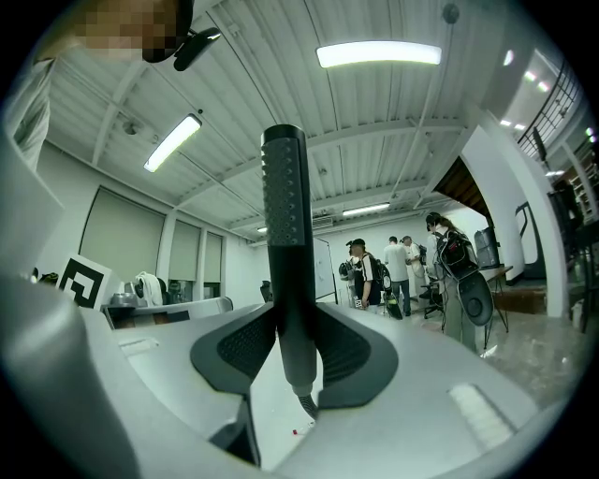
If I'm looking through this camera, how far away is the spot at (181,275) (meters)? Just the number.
2.582
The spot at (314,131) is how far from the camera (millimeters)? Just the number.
1586
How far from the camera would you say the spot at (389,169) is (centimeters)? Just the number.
231.8
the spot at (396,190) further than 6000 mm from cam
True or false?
False
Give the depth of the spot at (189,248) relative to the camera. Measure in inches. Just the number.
114.0
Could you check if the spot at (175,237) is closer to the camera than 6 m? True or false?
True
